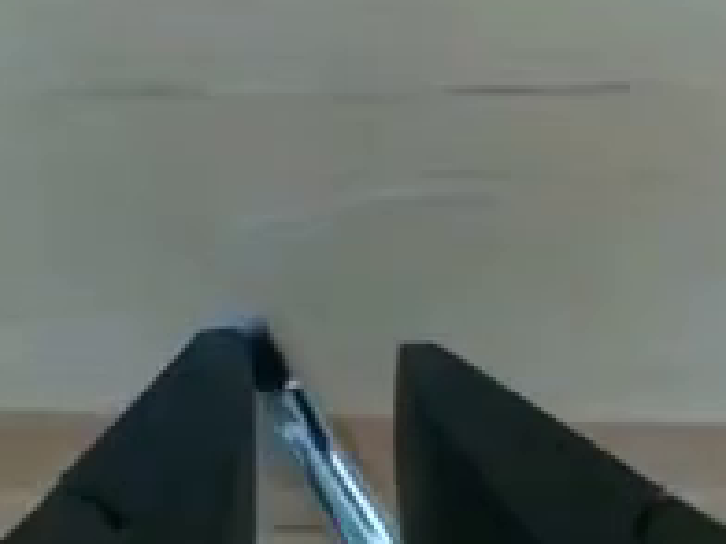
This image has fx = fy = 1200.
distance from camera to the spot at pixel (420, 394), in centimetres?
~9.4 centimetres
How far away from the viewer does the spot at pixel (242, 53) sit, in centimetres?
~10.6 centimetres
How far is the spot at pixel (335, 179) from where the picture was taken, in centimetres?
~11.2 centimetres
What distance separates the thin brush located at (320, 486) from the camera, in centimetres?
~12.8 centimetres
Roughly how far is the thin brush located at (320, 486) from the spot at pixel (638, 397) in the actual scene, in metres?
~0.033 metres
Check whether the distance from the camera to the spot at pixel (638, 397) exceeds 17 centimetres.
no
